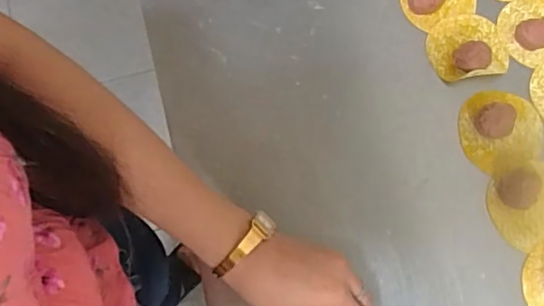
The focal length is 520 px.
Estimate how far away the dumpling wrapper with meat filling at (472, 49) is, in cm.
53.3
